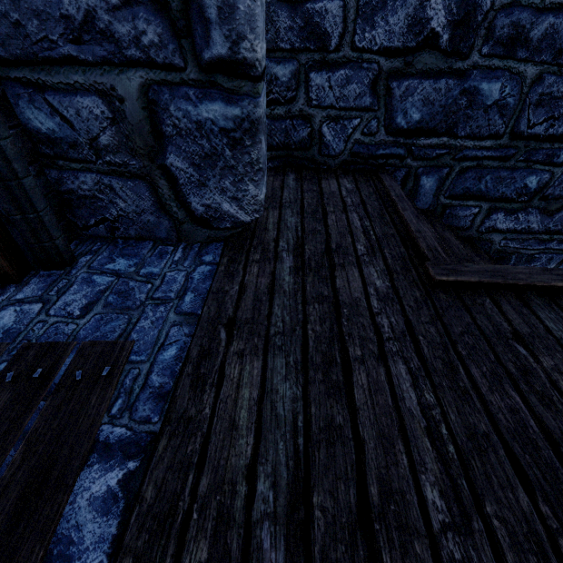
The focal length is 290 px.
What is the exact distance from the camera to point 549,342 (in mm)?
1483

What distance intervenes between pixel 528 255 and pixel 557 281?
9.04 feet

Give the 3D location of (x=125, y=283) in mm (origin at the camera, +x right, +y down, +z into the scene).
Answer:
(-940, 15, 1763)

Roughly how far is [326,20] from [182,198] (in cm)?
209

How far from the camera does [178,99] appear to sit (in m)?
1.54

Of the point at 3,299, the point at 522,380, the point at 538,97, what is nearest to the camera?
the point at 522,380

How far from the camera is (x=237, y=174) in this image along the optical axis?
1.79 metres

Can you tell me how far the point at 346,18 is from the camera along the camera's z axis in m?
2.51

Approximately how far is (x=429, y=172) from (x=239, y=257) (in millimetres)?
2583

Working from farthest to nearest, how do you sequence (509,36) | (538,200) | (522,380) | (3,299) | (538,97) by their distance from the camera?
(538,200) > (538,97) > (509,36) > (3,299) > (522,380)

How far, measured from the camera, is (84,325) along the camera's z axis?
1.50m

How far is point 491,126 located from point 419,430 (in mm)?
3266

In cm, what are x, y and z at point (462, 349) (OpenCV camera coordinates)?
(90, 34, 144)

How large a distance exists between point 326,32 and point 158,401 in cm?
314

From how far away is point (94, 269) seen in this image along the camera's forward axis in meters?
1.86

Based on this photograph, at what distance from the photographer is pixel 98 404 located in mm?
1182

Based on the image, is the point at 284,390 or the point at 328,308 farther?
the point at 328,308

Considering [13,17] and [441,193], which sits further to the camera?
[441,193]

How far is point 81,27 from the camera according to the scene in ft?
4.51

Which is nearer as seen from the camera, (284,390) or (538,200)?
(284,390)

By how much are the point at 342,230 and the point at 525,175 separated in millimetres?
2587

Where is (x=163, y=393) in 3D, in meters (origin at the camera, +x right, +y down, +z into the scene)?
(-0.50, 0.48, 1.24)

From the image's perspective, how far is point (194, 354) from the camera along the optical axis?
1.37 meters
